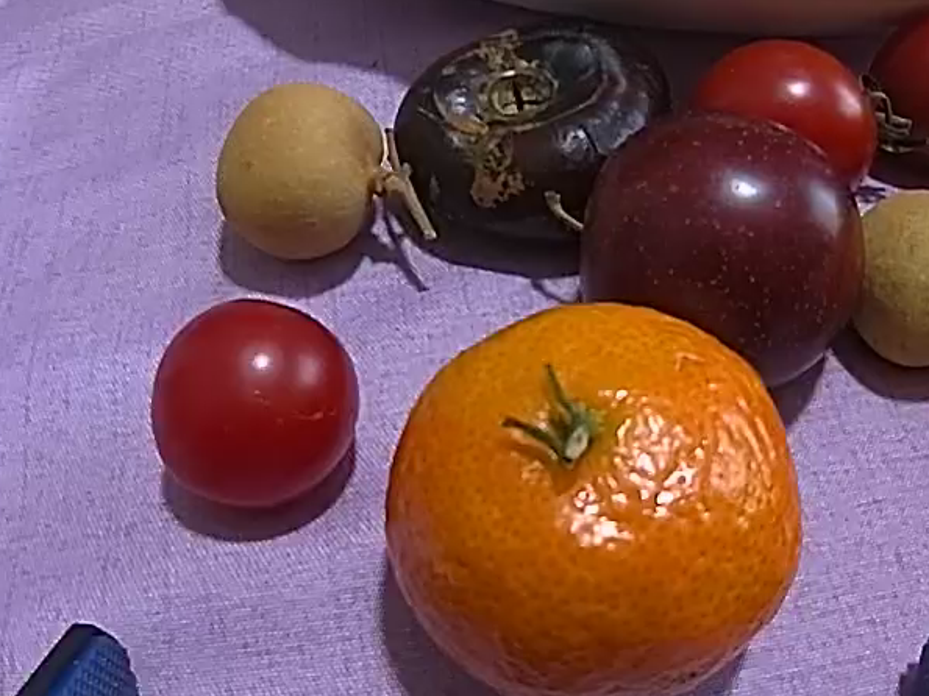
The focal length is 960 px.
Scanning the image column by column from right to left, which do you reach first, the tangerine seen at [594, 500] or the red cherry tomato seen at [253, 401]?
(A) the tangerine (B) the red cherry tomato
A
If the image were flipped top-to-bottom, would the red cherry tomato seen at [253, 401] lie to the left or right of the tangerine seen at [594, 500]?
(A) left (B) right
A
If the screen darkens row by row starting at the top, which of the dark plum seen at [725, 244] or the tangerine seen at [594, 500] goes dark first?
(A) the dark plum (B) the tangerine
A
Ranking the objects by how close they appear to the image's bottom edge, closest first, does the dark plum seen at [725, 244] rank above the tangerine seen at [594, 500]?
(A) yes (B) no
B
Gust hitting the dark plum seen at [725, 244] on its centre-facing side: would it move right or left in the photo?
(A) right (B) left
A
Which side edge, right or left, could the dark plum seen at [725, 244] reach only after the longer sideways trip?
(A) left (B) right
A
